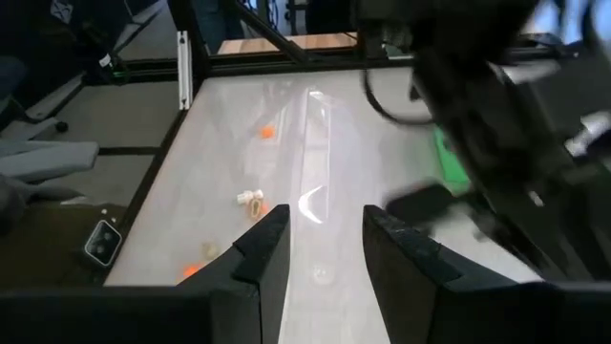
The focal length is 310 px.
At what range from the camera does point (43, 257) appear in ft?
1.199

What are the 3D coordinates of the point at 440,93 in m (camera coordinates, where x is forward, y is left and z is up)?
(0.207, -0.092, 0.052)

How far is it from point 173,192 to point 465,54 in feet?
1.345

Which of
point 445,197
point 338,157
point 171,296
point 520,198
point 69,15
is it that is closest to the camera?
point 171,296

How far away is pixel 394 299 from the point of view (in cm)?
8.1

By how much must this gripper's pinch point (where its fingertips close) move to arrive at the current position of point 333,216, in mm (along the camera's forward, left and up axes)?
(295, -28, -40)

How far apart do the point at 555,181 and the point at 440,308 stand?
0.422 feet

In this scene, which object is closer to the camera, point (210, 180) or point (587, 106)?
point (587, 106)

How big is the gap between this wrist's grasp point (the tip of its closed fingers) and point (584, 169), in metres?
0.118

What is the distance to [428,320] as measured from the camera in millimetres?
65

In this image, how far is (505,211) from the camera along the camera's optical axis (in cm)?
17.3

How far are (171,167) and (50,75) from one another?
225.9 centimetres

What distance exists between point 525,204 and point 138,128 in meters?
0.606

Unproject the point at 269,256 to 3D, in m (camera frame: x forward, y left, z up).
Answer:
(0.069, 0.007, -0.019)

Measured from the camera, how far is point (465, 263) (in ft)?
0.223

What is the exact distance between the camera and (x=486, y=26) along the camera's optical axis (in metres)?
0.166

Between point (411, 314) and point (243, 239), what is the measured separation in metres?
0.044

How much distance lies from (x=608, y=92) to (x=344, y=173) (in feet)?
1.067

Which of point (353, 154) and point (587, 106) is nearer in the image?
point (587, 106)

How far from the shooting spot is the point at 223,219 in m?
0.416

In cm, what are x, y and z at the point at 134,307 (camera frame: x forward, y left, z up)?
(3.4, 1.9, -1.5)

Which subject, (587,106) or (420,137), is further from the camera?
(420,137)

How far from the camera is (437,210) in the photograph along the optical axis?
0.611 feet

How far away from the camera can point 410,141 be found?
487mm

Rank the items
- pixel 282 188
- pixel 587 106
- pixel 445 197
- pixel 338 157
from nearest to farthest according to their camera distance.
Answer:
pixel 587 106 < pixel 445 197 < pixel 282 188 < pixel 338 157

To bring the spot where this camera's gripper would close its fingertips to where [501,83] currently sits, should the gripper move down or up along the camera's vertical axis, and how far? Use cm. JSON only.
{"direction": "up", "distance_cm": 6.5}

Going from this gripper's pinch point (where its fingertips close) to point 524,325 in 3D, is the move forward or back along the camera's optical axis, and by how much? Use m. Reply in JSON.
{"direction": "back", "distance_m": 0.068}
